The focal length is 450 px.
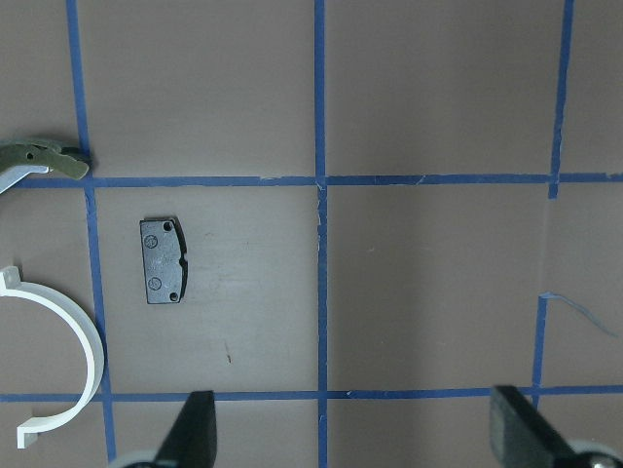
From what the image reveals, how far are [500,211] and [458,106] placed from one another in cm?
11.8

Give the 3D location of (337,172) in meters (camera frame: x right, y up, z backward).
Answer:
(0.024, 0.066, -0.467)

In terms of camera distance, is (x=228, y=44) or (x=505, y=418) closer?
(x=505, y=418)

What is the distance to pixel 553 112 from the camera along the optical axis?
0.459 m

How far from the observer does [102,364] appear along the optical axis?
0.492 meters

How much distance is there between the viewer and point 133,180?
1.527 feet

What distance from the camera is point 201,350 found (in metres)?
0.498

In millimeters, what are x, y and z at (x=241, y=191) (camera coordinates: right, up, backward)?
(-75, 46, -469)

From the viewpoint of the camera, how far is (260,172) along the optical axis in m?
0.466

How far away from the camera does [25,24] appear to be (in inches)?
17.25

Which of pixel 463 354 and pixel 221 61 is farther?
pixel 463 354

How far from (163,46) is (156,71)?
2.5 cm

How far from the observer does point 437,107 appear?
457 millimetres

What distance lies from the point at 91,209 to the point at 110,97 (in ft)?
0.381

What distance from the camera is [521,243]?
48.2 centimetres

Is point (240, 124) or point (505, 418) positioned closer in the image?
point (505, 418)

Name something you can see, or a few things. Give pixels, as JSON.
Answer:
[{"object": "ring", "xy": [91, 351]}]

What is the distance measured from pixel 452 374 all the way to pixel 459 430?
0.070 metres
